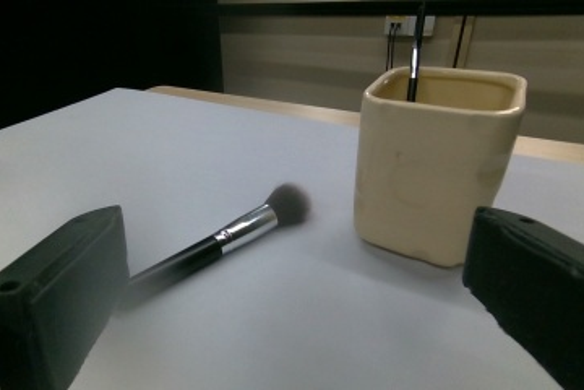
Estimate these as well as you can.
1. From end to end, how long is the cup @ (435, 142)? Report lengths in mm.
131 mm.
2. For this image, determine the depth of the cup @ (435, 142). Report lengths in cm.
18.7 cm.
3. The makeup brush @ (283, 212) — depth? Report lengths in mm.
275 mm.
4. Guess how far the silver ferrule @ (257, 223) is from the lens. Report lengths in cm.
26.7 cm.
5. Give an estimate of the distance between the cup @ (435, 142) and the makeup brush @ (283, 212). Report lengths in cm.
12.3 cm.
